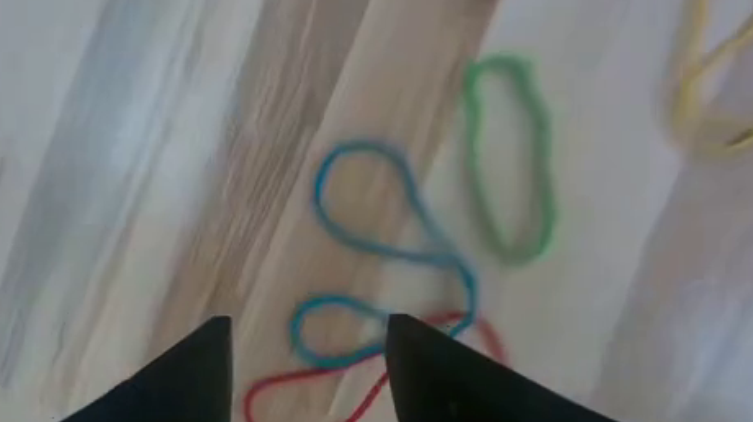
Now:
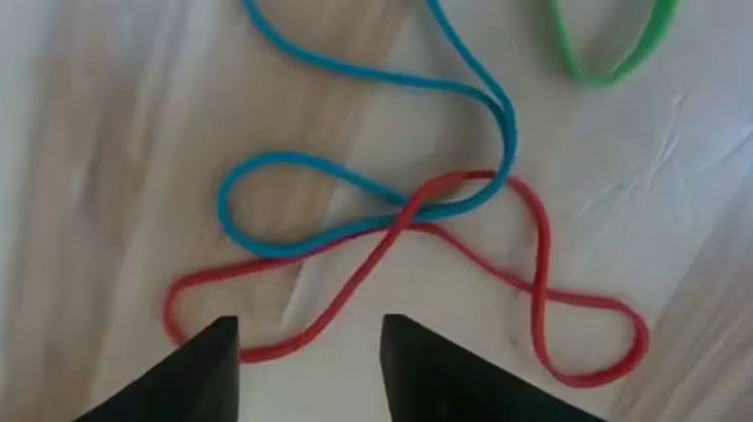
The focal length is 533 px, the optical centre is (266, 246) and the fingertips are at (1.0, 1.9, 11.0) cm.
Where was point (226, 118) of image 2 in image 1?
[300, 274]
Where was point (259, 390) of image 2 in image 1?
out of view
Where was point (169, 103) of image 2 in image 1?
[266, 261]
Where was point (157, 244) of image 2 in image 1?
[247, 357]
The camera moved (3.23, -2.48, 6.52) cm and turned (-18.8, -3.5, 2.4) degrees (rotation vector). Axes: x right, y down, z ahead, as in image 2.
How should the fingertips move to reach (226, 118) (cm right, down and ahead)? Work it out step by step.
In image 1: (300, 274)
Lens distortion: small
With the camera's turn undone = (300, 274) rotated by (18.8, 3.5, -2.4) degrees = (332, 93)
Parallax in x = 332 - 226 = 106 px
Pixels from centre = 332 - 266 = 66 px
Depth = (focal length * move right - pixels from centre * move ahead) / parallax = (533 * 3.23 - 66 * 6.52) / 106 = (1721.59 - 430.32) / 106 = 1291.27 / 106 = 12.2 cm
Right of the camera = (x - centre x) * depth / focal length = (226 - 266) * 12.2 / 533 = -0.9 cm
Down from the camera = (y - centre y) * depth / focal length = (118 - 246) * 12.2 / 533 = -2.9 cm
From the fingertips = (right, down, depth) - fingertips = (-0.9, -2.9, 12.2) - (1.0, 1.9, 11.0) = (-1.9, -4.8, 1.2) cm
Between the fingers? no
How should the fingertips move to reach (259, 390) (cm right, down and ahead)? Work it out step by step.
In image 1: out of view, so can't triangulate
Estimated depth: about 15.1 cm
Right of the camera = (x - centre x) * depth / focal length = (259 - 266) * 15.1 / 533 = -0.2 cm
Down from the camera = (y - centre y) * depth / focal length = (390 - 246) * 15.1 / 533 = 4.1 cm
From the fingertips = (right, down, depth) - fingertips = (-0.2, 4.1, 15.1) - (1.0, 1.9, 11.0) = (-1.2, 2.2, 4.1) cm
Between the fingers? no
